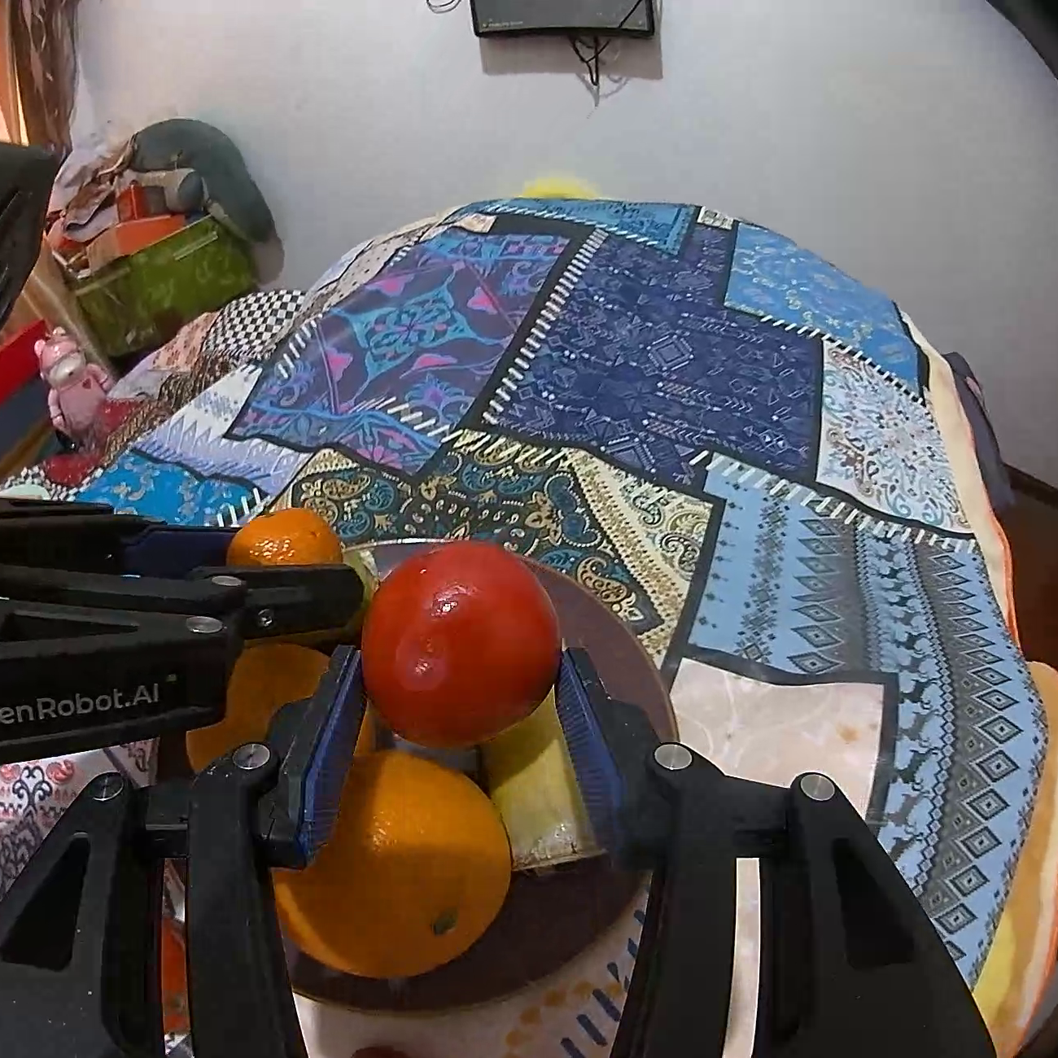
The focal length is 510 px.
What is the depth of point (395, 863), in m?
0.095
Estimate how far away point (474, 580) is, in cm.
10.6
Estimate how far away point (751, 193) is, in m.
0.809
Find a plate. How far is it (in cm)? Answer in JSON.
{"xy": [554, 912], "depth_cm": 12.3}
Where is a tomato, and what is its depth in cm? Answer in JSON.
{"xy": [460, 630], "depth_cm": 10.0}
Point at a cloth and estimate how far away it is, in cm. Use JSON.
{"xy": [663, 402], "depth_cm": 29.0}
